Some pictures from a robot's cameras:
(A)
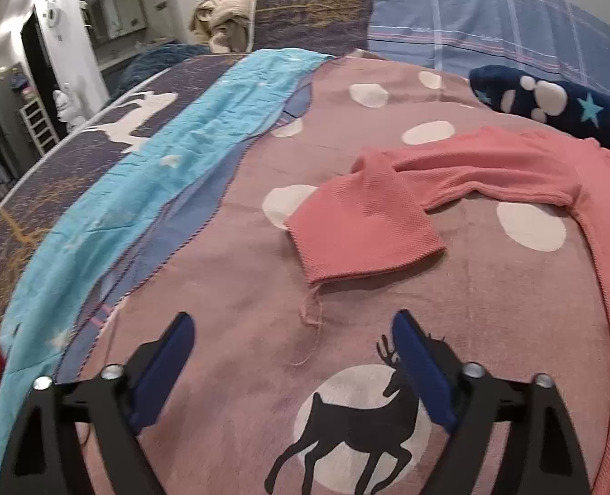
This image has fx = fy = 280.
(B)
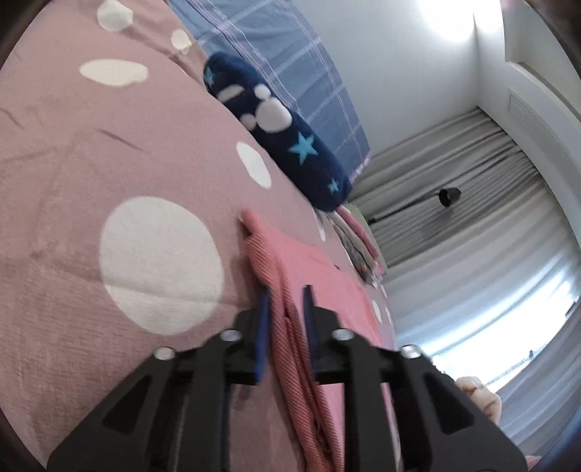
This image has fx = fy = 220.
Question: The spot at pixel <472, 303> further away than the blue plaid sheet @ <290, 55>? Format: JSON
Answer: {"answer": true}

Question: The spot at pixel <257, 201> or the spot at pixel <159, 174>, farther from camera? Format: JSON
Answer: {"answer": "spot at pixel <257, 201>"}

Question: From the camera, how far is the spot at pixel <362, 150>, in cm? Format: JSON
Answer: {"answer_cm": 138.6}

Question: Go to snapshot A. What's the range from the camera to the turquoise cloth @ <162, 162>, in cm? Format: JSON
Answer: {"answer_cm": 26.8}

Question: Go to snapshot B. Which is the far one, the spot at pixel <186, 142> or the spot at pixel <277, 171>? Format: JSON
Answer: {"answer": "spot at pixel <277, 171>"}

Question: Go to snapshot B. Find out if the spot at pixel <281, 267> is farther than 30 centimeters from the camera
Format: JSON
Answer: {"answer": false}

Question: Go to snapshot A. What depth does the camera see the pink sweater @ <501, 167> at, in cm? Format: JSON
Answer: {"answer_cm": 20.9}

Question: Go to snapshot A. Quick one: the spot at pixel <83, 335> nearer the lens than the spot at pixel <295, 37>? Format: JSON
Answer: {"answer": true}

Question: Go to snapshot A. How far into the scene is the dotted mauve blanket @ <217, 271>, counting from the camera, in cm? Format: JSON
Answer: {"answer_cm": 18.5}

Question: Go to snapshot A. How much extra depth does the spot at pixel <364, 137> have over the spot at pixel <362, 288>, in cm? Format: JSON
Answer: {"answer_cm": 14.9}

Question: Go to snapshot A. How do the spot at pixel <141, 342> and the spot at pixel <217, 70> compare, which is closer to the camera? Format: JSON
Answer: {"answer": "spot at pixel <141, 342>"}

